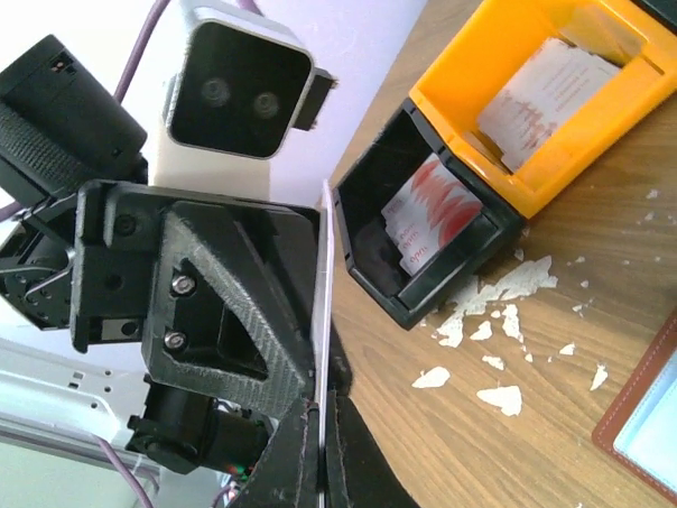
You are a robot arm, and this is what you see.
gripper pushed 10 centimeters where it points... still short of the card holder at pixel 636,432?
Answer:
nope
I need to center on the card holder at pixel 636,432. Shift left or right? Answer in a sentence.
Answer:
With the gripper as reference, the card holder at pixel 636,432 sits to the right.
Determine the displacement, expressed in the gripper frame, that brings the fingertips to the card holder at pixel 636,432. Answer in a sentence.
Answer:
The hand-frame displacement from the fingertips to the card holder at pixel 636,432 is 14.7 centimeters right, 8.6 centimeters down and 7.8 centimeters forward.
